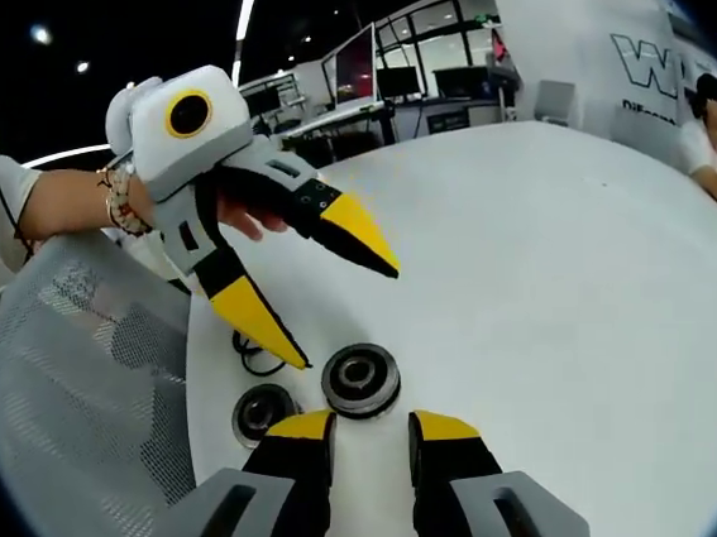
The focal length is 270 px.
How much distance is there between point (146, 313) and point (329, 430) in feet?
0.848

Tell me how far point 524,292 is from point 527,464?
121mm

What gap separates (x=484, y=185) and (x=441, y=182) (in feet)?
0.207

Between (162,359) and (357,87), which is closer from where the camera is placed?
(162,359)

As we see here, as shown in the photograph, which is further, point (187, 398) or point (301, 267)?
point (301, 267)

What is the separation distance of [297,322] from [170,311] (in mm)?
183

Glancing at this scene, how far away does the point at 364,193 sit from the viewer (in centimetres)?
38.1

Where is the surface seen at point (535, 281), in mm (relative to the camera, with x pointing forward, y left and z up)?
(171, -134, -8)

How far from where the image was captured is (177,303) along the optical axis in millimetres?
273

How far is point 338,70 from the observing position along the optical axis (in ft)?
2.370

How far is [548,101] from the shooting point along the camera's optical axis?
138.1 centimetres

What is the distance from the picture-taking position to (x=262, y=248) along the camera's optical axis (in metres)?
0.322

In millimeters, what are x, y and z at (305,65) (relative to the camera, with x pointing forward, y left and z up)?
(4051, 1094, 3995)

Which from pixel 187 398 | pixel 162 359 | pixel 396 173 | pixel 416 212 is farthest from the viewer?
pixel 396 173

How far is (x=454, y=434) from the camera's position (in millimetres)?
73

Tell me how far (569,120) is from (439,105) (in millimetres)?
1028

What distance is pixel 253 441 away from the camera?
0.109 meters

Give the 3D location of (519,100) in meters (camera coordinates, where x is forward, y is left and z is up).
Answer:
(1.652, -1.342, 1.475)

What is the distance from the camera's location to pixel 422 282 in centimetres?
20.2

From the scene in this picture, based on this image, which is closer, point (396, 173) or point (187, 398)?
point (187, 398)

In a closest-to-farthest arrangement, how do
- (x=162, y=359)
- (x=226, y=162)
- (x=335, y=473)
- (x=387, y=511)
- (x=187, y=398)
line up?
(x=387, y=511) < (x=335, y=473) < (x=226, y=162) < (x=187, y=398) < (x=162, y=359)

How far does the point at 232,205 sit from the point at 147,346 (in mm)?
170

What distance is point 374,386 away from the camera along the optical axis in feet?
0.409
